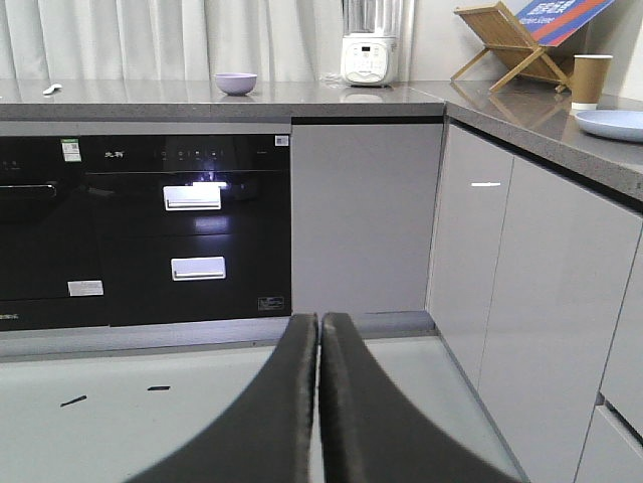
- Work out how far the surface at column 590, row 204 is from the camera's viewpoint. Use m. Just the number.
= 0.84
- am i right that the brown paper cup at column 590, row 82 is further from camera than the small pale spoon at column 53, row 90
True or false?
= False.
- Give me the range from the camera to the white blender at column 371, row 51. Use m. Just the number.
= 1.75
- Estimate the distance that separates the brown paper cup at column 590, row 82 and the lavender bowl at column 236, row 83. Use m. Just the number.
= 0.96
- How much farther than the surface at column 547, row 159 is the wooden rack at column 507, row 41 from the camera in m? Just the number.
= 0.74
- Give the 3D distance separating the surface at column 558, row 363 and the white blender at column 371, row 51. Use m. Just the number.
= 1.21
